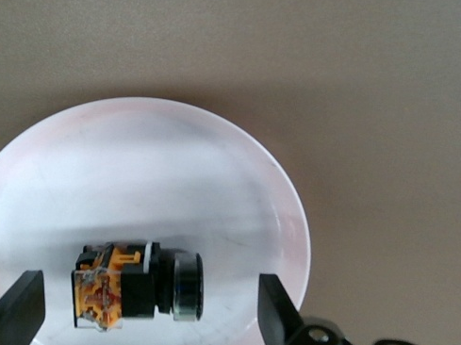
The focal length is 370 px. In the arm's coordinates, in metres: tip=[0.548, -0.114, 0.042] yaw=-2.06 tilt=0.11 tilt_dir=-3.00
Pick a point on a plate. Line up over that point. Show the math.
Plate: at (121, 169)
Going straight down, the gripper lands at: (154, 254)
Gap right in the picture ≈ -0.017 m
Gap up in the picture ≈ 0.042 m
Picture right, in the arm's axes = (cos(yaw), sin(yaw)) = (cos(-2.06), sin(-2.06)) = (-0.470, -0.883)
Picture up, in the arm's axes = (-sin(yaw), cos(yaw)) = (0.883, -0.470)
Move = gap right × picture right + gap up × picture up = -0.017 × (-0.470, -0.883) + 0.042 × (0.883, -0.470) = (0.045, -0.005) m
Target = tip + move = (0.548, -0.114) + (0.045, -0.005) = (0.593, -0.119) m
Distance to move = √(0.045² + (-0.005)²) = 0.045 m
Lined up to begin with (within 0.02 m)? 0.045 ≥ 0.02, so no
